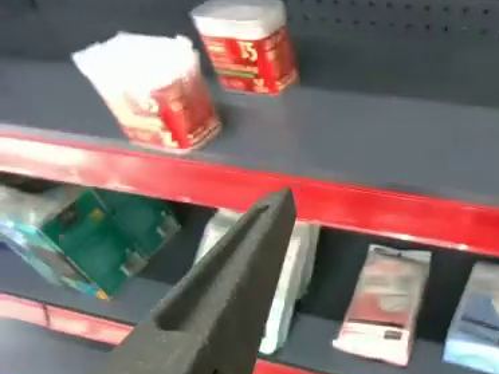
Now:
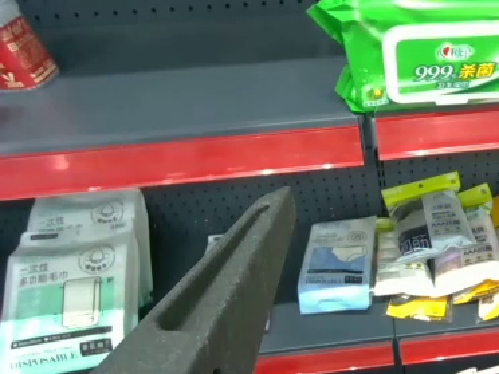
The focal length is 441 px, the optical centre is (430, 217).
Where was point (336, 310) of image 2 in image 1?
[480, 369]
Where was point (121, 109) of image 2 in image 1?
[350, 139]
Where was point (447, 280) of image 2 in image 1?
out of view
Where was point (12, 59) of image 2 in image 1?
[268, 67]
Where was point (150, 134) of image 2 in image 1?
[377, 181]
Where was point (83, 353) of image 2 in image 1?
hidden
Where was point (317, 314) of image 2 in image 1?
[458, 366]
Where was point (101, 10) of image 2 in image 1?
[344, 18]
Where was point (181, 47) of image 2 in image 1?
[413, 72]
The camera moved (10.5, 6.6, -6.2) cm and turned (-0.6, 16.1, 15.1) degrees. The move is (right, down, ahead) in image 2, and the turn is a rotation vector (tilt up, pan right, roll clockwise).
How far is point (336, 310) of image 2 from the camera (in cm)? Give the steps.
Same point in image 1: (480, 369)
Lens distortion: small
With the camera's turn undone = (480, 369) rotated by (0.6, -16.1, -15.1) degrees = (394, 361)
Shift in x = 394 - 336 = 58 px
Pixels from centre = 394 - 430 = -36 px
Depth = (focal length * move right - pixels from centre * move ahead) / shift = (441 * 10.5 - (-36) * (-6.2)) / 58 = (4630.5 - 223.2) / 58 = 4407.3 / 58 = 76.0 cm
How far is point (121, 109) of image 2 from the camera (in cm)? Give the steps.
Same point in image 1: (350, 139)
Lens distortion: too large to triangulate
Depth ~ 42.2 cm
